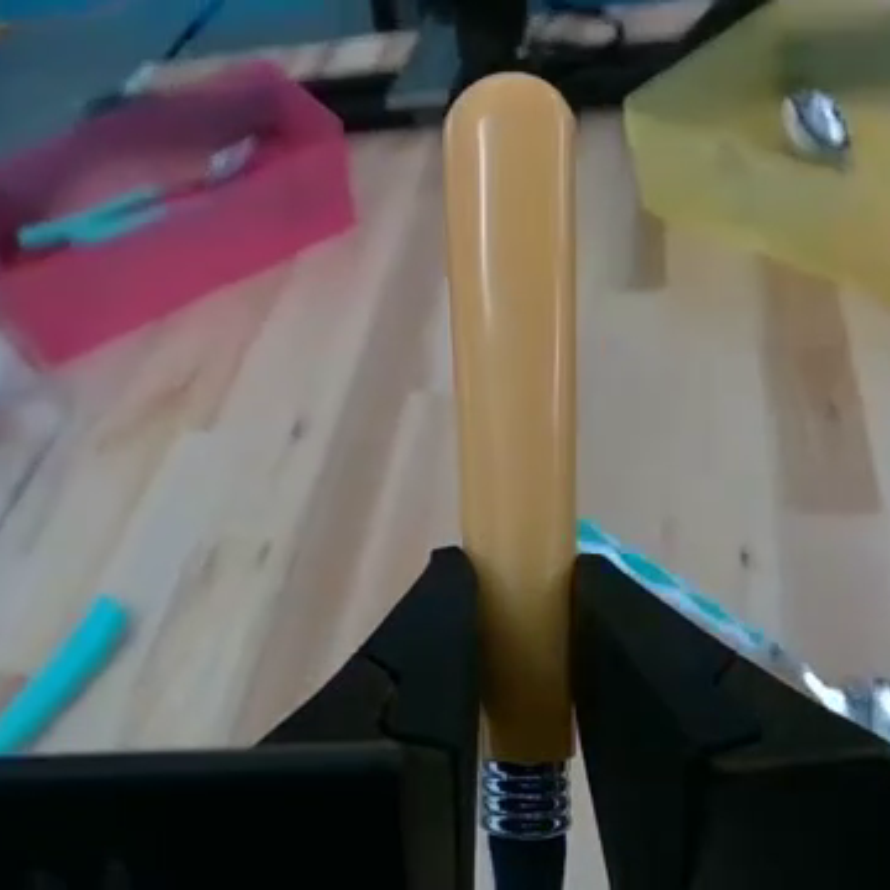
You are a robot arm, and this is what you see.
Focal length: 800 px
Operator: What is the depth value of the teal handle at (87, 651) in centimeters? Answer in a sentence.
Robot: The distance from the camera to the teal handle at (87, 651) is 34.4 cm.
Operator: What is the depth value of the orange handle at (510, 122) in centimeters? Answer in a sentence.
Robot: The distance from the camera to the orange handle at (510, 122) is 9.5 cm.
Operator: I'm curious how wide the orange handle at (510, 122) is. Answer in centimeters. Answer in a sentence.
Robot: The orange handle at (510, 122) has a width of 1.4 cm.
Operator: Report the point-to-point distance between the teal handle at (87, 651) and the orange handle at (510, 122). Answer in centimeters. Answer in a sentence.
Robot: In the real scene, the teal handle at (87, 651) and the orange handle at (510, 122) are separated by 32.3 cm, point to point.
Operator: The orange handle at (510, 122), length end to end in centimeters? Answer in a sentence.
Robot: Measured end to end, the orange handle at (510, 122) is approximately 8.2 cm.
